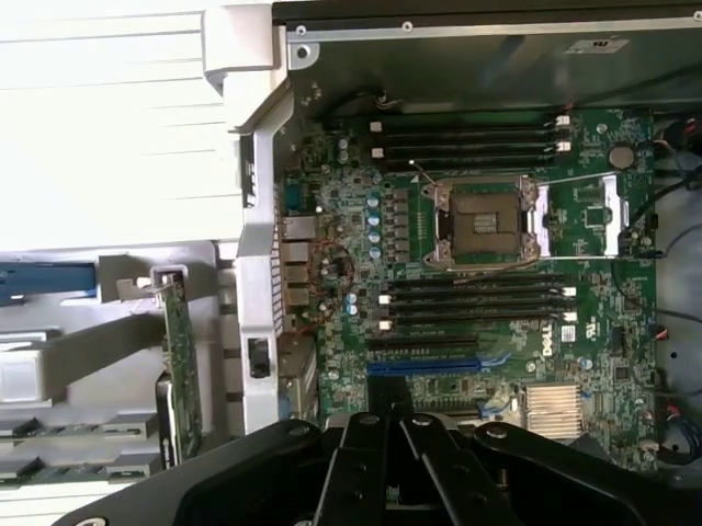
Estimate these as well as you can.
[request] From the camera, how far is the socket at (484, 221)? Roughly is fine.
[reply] I'd estimate 36 centimeters.
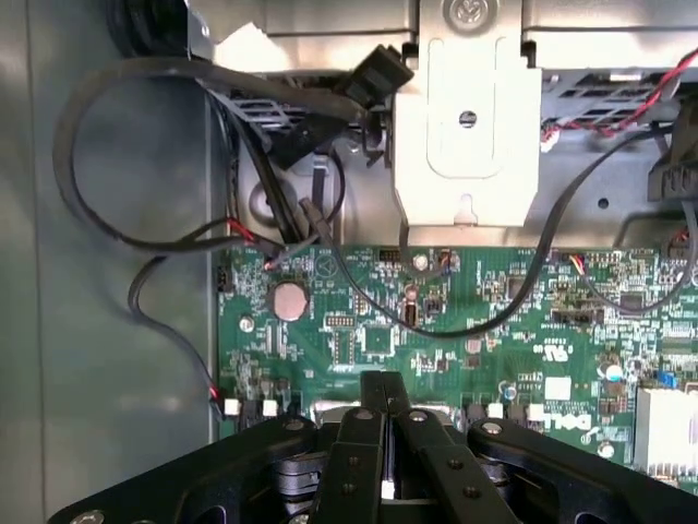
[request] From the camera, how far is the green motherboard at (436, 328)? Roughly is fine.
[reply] I'd estimate 23 centimeters.
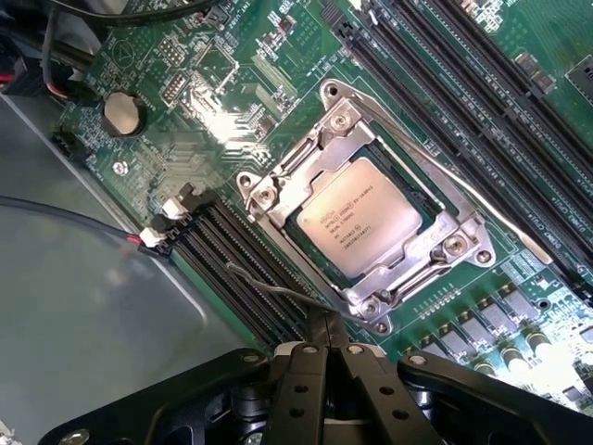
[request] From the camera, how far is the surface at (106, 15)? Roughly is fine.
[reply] I'd estimate 14 centimeters.
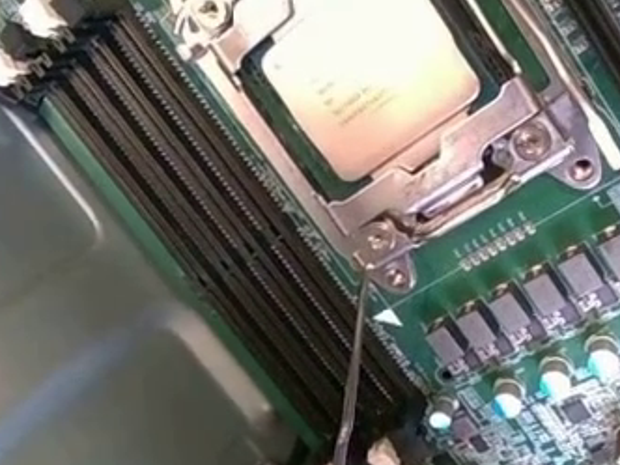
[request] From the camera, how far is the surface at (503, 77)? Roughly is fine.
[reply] I'd estimate 17 centimeters.
